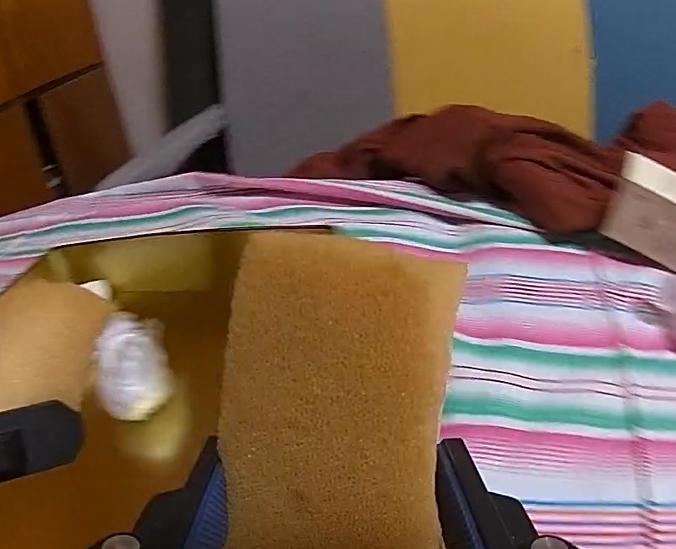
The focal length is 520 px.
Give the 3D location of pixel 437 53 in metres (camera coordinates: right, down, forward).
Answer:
(0.188, -0.421, 0.901)

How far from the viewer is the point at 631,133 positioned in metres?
0.64

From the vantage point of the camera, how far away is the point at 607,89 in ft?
2.73

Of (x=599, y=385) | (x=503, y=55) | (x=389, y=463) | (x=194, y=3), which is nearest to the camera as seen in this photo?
(x=389, y=463)

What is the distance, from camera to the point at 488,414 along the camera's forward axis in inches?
9.63

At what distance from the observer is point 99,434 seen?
0.905ft

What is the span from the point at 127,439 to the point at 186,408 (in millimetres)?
41

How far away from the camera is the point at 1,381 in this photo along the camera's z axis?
13.5 cm

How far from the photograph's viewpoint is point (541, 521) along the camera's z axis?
189 mm

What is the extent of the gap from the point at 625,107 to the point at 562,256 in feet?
2.23

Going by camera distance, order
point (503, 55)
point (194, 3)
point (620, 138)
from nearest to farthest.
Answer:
point (620, 138) → point (503, 55) → point (194, 3)

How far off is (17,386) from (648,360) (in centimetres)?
30.8

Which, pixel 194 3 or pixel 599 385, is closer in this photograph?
pixel 599 385

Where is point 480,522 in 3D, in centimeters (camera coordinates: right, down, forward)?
(2.5, 4.3, 8.0)

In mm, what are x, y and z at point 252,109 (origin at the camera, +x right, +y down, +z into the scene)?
(-180, -353, 1051)

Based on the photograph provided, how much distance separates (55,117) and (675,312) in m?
1.35

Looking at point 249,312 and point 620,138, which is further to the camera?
point 620,138

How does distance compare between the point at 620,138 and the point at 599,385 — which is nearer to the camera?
the point at 599,385

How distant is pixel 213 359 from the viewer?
32.0 centimetres

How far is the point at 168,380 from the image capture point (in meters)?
0.29

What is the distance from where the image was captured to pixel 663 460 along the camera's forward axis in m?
0.20

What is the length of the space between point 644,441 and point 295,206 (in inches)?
14.54

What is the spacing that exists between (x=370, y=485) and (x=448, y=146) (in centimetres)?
42.4
